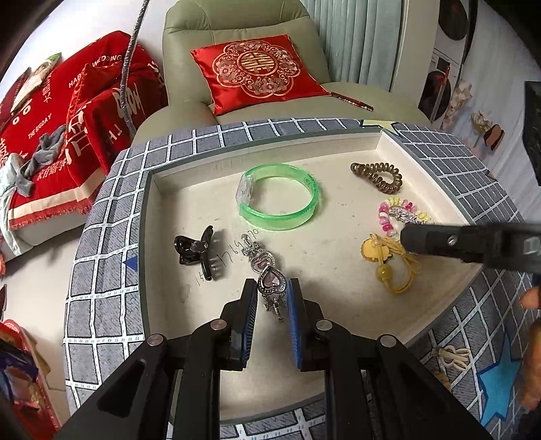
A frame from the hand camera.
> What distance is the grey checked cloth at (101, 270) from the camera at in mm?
151 mm
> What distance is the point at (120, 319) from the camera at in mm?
128 mm
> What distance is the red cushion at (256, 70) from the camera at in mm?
558 mm
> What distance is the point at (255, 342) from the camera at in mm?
122 mm
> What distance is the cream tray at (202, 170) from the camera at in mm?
198 mm
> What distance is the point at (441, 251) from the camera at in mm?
94 mm
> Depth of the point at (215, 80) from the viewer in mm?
559 mm
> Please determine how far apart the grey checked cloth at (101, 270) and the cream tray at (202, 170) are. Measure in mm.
147 mm
